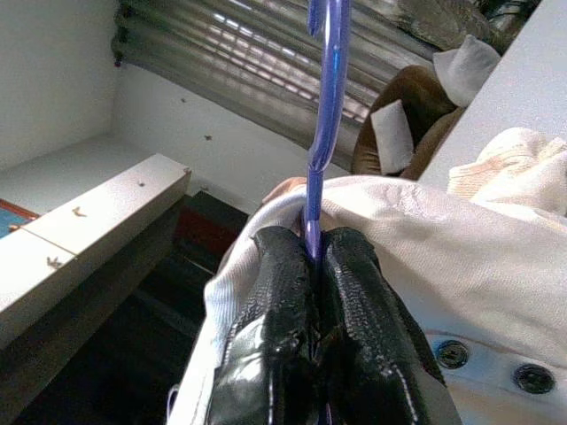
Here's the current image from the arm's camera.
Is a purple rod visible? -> yes
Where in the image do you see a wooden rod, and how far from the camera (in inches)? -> wooden rod not visible
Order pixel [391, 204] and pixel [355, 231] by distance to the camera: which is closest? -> pixel [355, 231]
